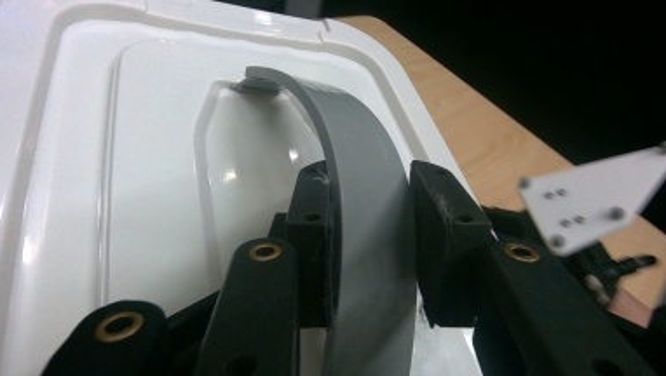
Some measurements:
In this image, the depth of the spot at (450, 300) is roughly 8 cm.
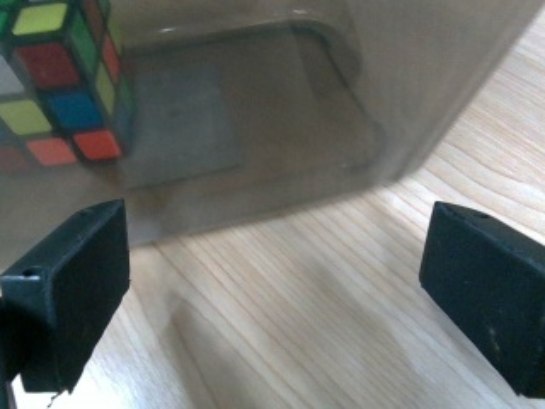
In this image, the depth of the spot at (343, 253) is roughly 13 cm.
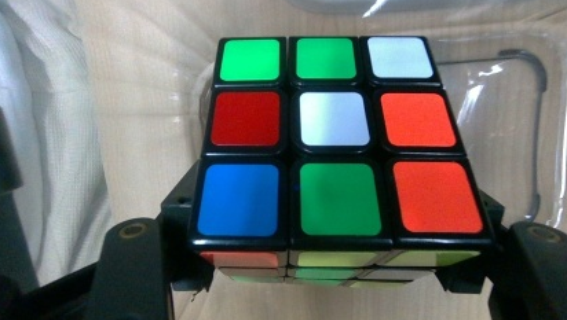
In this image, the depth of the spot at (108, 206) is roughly 23 cm.
